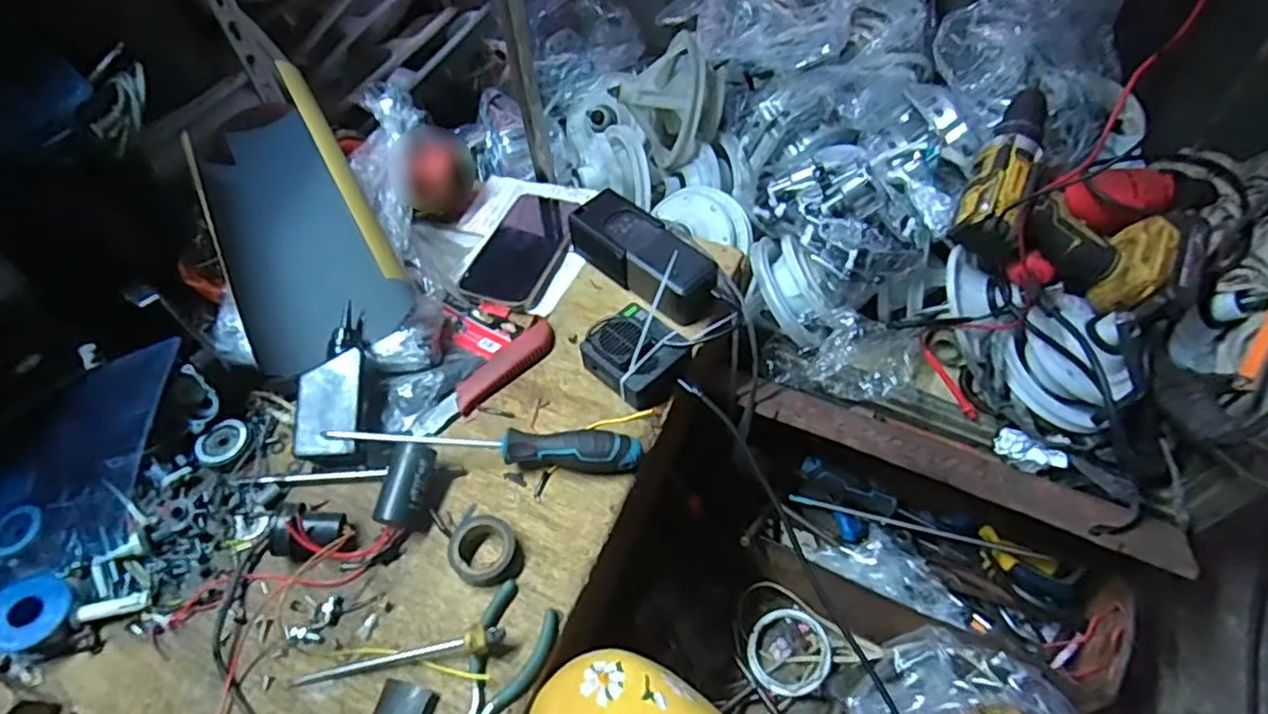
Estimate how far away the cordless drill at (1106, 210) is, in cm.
64.3
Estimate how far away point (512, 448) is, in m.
0.530
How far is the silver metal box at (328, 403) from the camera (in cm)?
56.4
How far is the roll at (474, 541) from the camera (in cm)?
50.6
